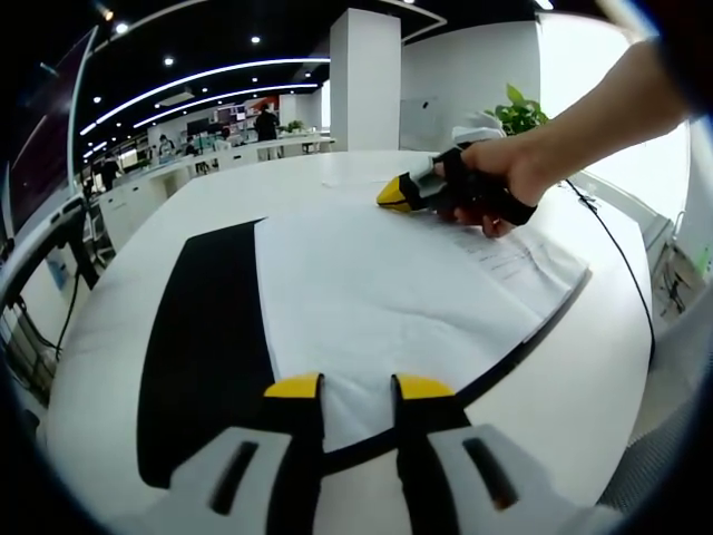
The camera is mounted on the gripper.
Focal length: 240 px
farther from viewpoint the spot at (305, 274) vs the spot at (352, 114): The spot at (352, 114)
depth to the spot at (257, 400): 0.108 metres
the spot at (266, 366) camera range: 0.128 metres
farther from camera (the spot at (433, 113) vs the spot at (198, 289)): The spot at (433, 113)
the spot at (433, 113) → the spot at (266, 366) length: 3.499 metres
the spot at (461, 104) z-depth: 2.211 metres
